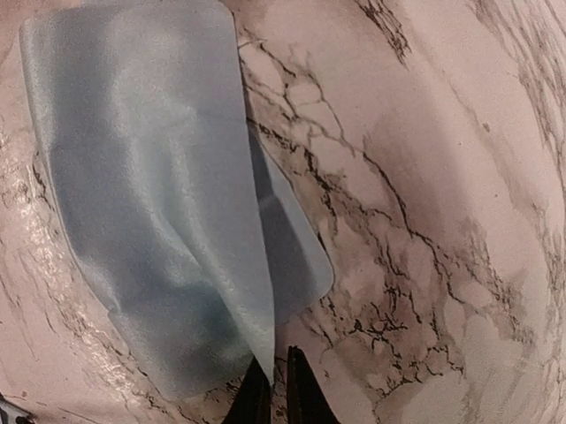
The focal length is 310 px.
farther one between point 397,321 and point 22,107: point 397,321
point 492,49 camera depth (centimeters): 12.6
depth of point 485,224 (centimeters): 12.1
